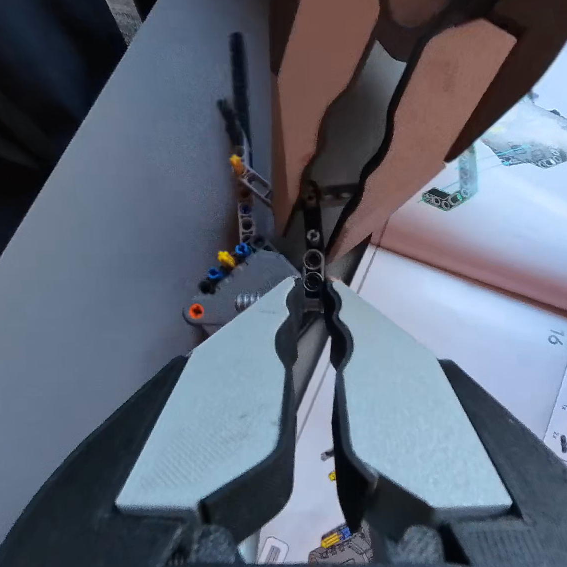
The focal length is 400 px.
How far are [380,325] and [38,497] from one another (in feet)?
0.263

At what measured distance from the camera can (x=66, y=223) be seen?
0.241m

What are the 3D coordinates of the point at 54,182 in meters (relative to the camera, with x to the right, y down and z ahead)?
(-0.132, -0.057, 0.253)

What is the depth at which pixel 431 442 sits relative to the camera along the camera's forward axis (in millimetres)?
70

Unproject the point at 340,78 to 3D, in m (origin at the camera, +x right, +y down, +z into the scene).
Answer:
(0.020, -0.068, 0.142)

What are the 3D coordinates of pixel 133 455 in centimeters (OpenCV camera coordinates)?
(-2.6, 3.1, 7.2)

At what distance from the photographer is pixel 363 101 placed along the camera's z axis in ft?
0.783

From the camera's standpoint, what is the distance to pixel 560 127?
0.208 meters

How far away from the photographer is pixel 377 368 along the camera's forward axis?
0.090 metres

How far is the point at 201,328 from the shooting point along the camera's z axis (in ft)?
0.677

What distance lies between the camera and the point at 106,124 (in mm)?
262

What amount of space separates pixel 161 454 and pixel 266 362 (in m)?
0.031

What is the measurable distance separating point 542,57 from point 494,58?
14 millimetres

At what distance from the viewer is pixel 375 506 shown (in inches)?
2.56

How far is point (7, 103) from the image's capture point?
0.260 metres
